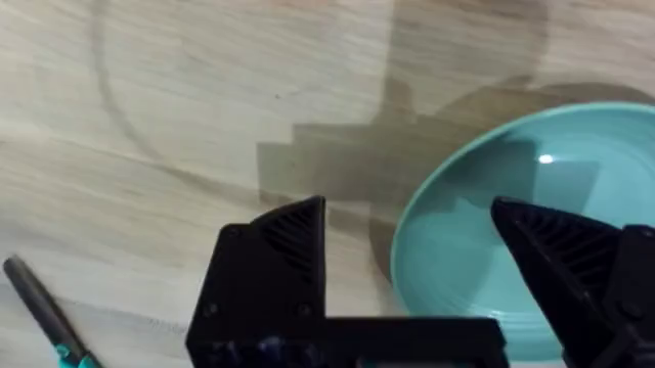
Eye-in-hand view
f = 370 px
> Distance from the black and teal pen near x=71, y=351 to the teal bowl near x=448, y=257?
Roughly 30.4 centimeters in a straight line.
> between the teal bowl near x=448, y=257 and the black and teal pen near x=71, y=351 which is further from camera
The black and teal pen, it's more distant.
